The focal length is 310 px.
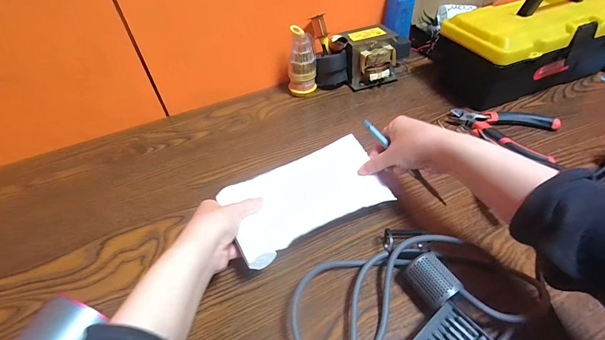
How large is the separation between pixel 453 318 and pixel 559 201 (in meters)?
0.139

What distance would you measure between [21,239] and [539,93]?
818 millimetres

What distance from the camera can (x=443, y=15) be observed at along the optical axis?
2.090ft

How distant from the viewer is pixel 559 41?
45.8cm

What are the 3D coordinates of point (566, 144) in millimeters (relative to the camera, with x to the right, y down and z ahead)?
(383, -38, 453)

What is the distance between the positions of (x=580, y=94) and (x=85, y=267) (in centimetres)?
79.2

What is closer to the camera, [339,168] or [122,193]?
[339,168]

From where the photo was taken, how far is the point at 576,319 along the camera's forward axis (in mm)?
300

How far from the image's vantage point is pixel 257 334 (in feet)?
1.021

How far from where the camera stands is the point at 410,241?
1.088ft

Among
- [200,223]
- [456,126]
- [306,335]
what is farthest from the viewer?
[456,126]

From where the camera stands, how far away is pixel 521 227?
0.854 feet

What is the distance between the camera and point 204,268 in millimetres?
264

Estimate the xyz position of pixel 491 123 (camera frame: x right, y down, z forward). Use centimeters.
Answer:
(29.3, -7.3, 48.6)

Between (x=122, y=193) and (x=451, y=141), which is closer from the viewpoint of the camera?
(x=451, y=141)

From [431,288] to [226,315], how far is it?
0.682 ft

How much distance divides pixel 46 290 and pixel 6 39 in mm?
324

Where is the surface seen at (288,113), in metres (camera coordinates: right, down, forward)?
(-0.024, -0.100, 0.552)

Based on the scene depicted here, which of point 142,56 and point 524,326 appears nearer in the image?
point 524,326

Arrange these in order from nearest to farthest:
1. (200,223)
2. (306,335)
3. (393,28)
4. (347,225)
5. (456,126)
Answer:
(200,223) → (306,335) → (347,225) → (456,126) → (393,28)

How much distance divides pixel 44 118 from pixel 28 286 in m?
0.258

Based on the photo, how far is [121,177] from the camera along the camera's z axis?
0.462 metres

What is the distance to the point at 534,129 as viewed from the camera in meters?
0.486
